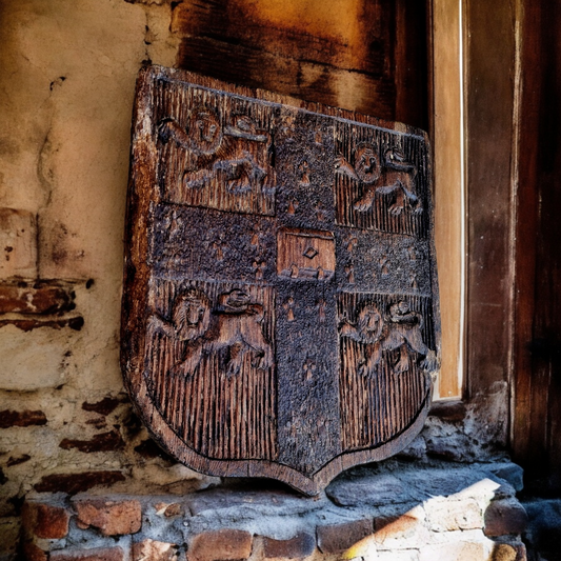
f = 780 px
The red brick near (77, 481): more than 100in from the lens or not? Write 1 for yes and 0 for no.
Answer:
0
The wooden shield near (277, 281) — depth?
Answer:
171.1cm.
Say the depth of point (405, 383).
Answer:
That's 184.0cm.
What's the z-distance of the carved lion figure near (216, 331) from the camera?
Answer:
The carved lion figure near (216, 331) sits about 163.0cm away.
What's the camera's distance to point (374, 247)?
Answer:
About 183.3cm.
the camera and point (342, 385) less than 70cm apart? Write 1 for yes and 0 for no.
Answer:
0
